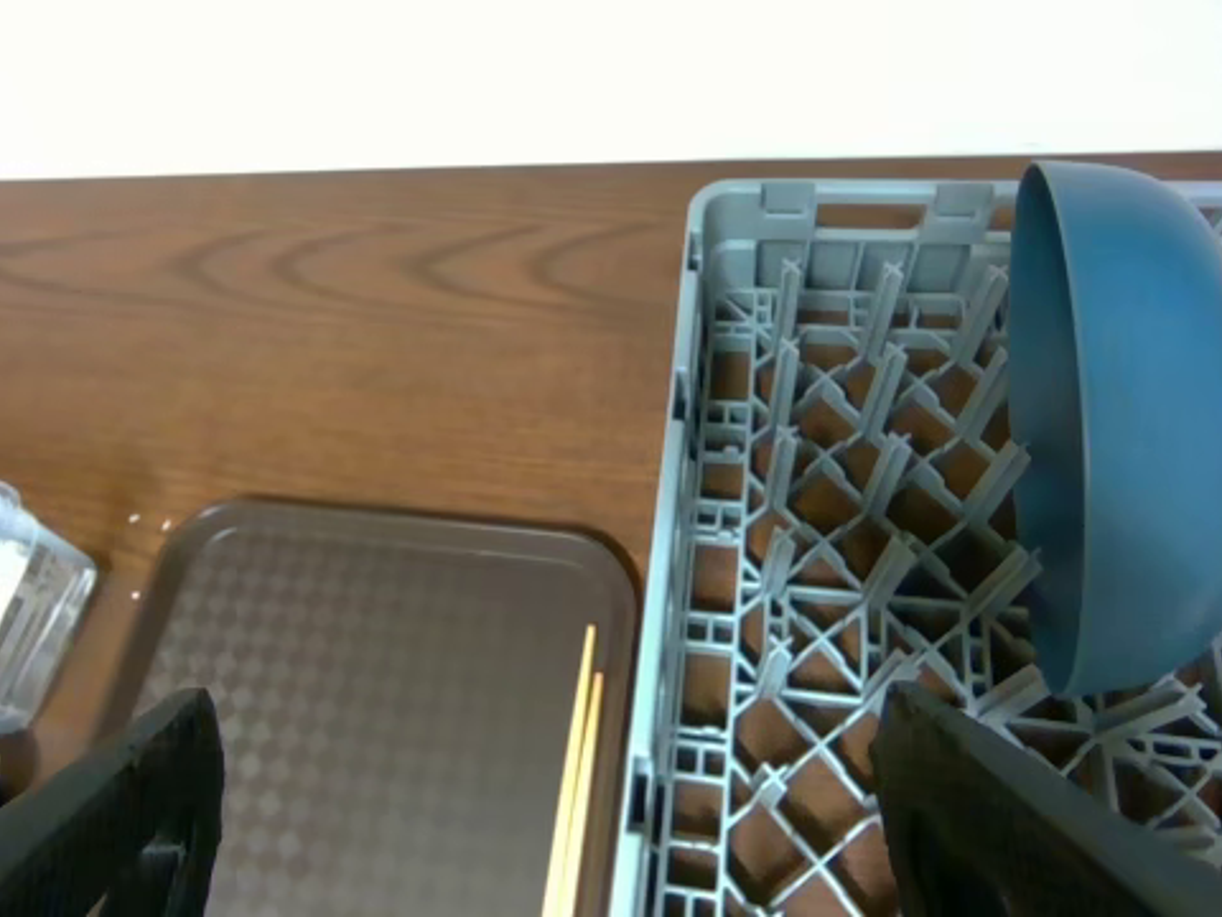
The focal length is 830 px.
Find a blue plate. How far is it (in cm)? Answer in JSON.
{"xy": [1131, 347], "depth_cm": 22.8}
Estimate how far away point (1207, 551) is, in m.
0.232
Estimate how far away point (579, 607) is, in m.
0.469
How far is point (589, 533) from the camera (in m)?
0.493
